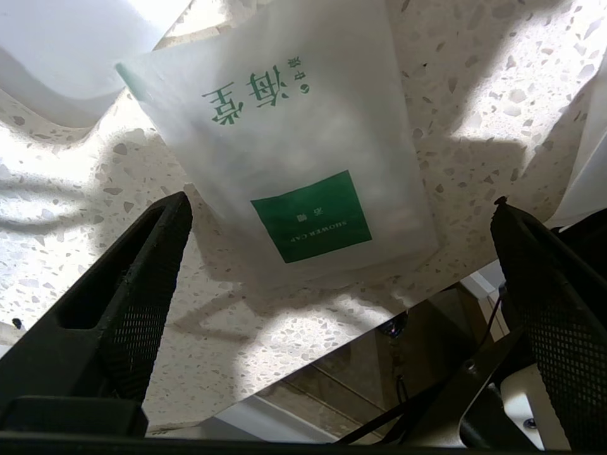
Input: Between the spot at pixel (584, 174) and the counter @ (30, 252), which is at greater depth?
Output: the counter @ (30, 252)
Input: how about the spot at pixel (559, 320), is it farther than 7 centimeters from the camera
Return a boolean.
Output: true
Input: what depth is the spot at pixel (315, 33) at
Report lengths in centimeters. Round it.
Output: 10 centimeters
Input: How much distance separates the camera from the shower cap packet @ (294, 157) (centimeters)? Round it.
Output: 11 centimeters
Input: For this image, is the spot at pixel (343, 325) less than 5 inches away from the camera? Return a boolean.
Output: false
